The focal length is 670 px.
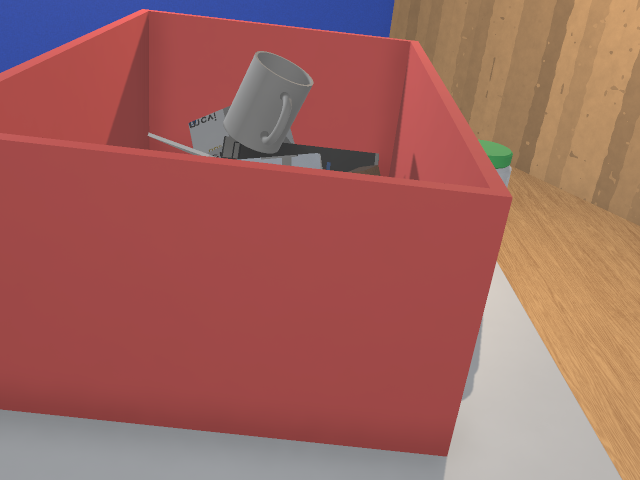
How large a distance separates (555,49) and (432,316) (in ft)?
11.632

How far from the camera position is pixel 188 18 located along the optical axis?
950 millimetres

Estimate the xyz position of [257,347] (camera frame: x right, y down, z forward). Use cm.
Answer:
(-4.5, 7.8, 48.2)

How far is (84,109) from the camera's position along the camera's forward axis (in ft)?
2.412

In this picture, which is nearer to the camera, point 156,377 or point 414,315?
point 414,315

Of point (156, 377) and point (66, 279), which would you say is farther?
point (156, 377)

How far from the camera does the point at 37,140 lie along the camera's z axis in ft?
1.394

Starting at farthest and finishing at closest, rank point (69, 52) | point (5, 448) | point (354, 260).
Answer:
point (69, 52)
point (5, 448)
point (354, 260)

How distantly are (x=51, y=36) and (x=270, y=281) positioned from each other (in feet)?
12.052

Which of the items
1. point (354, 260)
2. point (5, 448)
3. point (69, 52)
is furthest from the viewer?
point (69, 52)

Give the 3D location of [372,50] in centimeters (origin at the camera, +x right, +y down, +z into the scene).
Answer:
(7.6, -27.3, 96.1)

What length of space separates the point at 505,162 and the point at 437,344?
341mm

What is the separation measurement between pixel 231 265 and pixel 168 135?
2.050 ft

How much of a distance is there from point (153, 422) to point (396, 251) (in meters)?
0.235

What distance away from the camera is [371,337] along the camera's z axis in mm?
475

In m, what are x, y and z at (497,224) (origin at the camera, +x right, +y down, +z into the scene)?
(0.116, -0.010, 0.433)

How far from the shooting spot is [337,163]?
0.850m

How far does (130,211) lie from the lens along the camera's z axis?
17.24 inches

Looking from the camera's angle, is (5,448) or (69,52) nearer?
(5,448)

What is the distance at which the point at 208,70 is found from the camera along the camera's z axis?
3.219ft

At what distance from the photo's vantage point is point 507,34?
152.93 inches

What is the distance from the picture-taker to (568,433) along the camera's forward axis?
1.841ft

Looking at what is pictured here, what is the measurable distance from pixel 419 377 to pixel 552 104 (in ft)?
11.568
